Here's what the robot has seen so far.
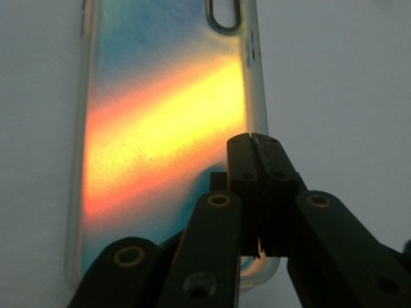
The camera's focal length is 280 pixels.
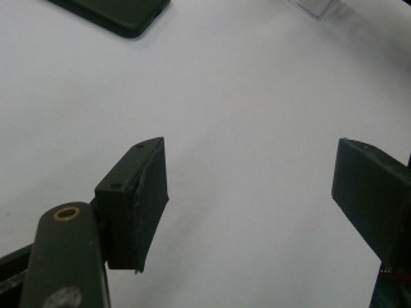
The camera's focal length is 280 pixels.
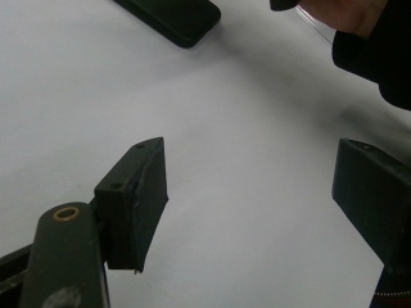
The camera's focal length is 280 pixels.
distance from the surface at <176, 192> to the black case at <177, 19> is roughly 15.9 centimetres
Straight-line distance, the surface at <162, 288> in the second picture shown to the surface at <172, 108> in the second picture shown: 11.6 centimetres.
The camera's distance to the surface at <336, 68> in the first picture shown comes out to 15.4 centimetres.
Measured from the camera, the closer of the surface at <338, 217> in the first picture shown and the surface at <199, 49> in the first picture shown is the surface at <338, 217> in the first picture shown.
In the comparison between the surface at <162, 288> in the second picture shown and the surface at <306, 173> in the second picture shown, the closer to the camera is the surface at <162, 288> in the second picture shown.
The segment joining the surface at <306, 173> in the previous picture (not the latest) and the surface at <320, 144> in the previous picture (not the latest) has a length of 3.6 centimetres.
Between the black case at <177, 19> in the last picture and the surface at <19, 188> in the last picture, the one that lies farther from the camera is the black case at <177, 19> in the last picture.
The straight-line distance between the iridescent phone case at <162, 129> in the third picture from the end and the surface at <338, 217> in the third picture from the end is 7.4 centimetres.
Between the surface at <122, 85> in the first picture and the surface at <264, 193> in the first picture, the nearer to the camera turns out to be the surface at <264, 193> in the first picture.
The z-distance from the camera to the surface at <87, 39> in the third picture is 21.2 centimetres.
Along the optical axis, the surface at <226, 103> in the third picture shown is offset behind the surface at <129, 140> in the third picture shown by 5.0 centimetres.
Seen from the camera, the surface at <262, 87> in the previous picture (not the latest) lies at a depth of 23.8 centimetres.
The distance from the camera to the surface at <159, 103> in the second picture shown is 20.0 centimetres.
